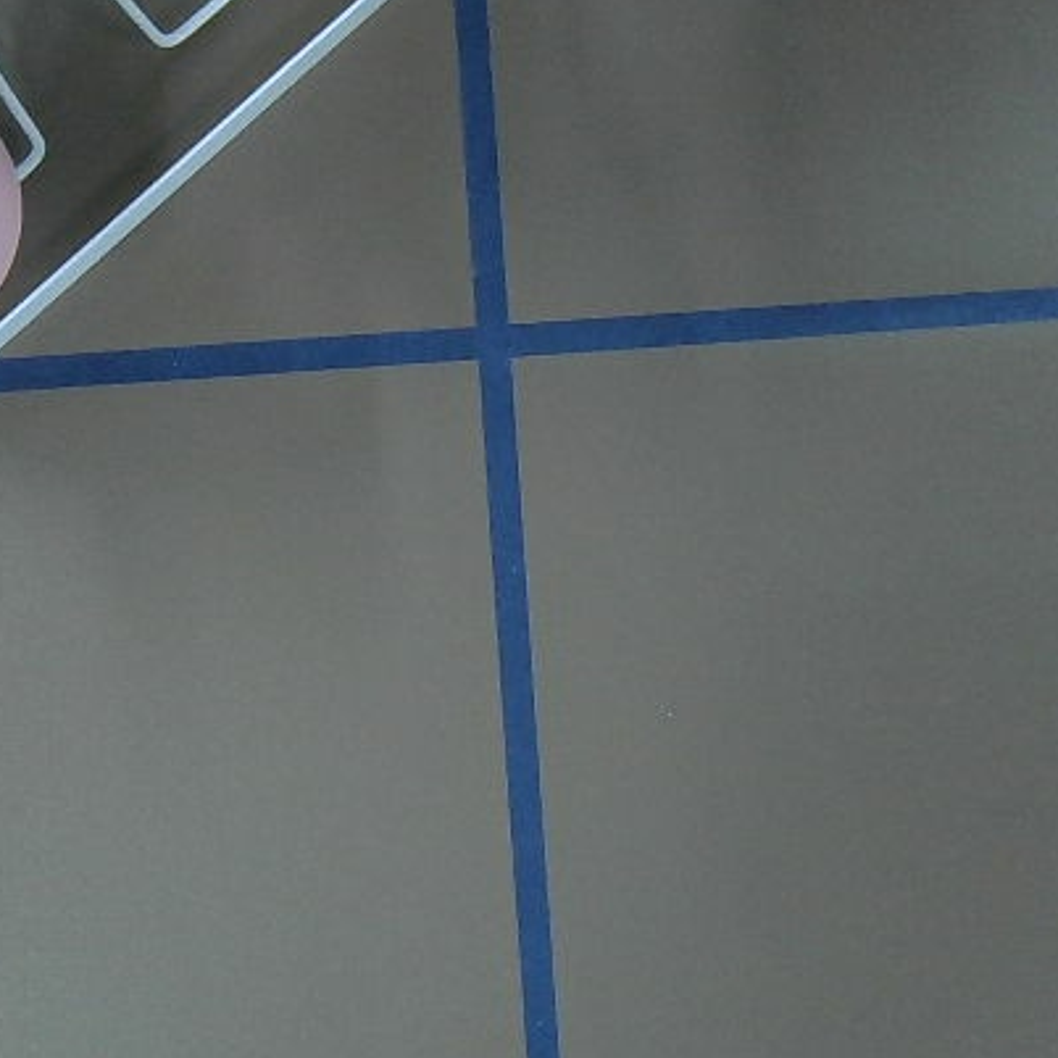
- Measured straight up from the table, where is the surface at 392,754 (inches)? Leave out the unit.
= 0.0
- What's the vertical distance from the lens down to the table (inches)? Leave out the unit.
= 14.3
